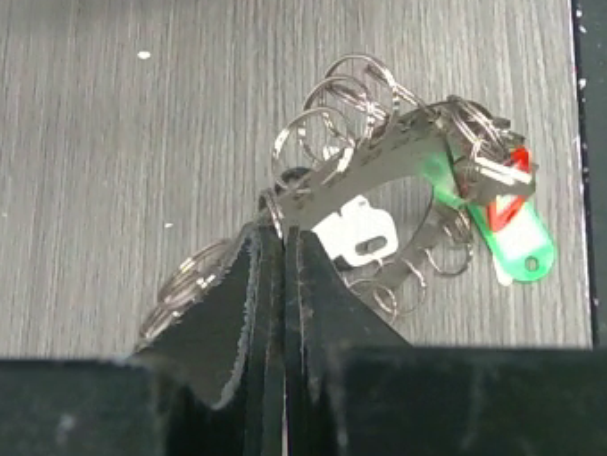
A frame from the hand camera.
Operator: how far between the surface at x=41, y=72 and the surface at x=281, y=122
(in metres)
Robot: Straight line: 0.118 metres.
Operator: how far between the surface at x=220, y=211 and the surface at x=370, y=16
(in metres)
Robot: Straight line: 0.107 metres.
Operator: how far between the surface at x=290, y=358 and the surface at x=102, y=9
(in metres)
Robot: Straight line: 0.282 metres.
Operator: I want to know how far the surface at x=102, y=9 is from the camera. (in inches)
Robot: Roughly 12.7 inches.
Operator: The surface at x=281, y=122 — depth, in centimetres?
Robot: It's roughly 30.2 centimetres from the lens.
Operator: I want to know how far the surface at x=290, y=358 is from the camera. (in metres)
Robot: The depth is 0.083 metres.
